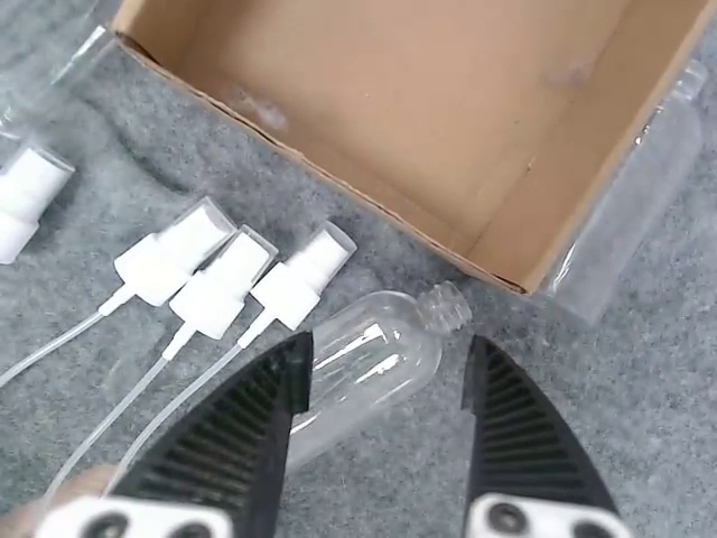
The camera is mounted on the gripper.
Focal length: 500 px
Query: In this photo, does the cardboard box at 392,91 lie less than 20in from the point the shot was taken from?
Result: yep
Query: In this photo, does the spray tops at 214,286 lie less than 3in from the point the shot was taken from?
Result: nope
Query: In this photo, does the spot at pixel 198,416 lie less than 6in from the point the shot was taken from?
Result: yep
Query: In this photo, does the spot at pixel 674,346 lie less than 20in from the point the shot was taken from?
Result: yep
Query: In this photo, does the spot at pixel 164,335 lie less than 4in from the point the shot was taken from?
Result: nope
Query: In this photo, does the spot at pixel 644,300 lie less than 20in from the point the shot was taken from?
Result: yep
